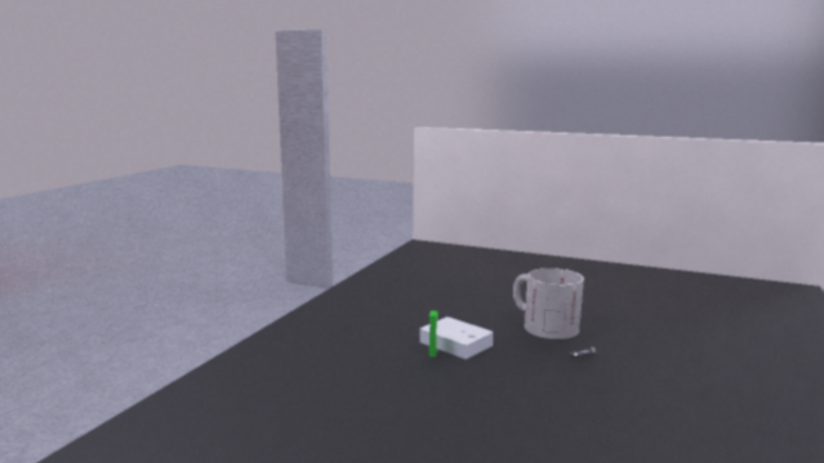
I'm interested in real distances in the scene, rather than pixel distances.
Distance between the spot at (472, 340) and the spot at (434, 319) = 2 inches
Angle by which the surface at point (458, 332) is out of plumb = 90 degrees
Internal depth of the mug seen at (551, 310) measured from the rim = 3 inches
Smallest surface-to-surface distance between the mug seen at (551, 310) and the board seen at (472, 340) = 3 inches
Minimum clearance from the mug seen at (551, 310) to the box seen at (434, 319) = 6 inches
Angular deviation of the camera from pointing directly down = 76 degrees
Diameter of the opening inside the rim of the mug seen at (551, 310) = 3 inches
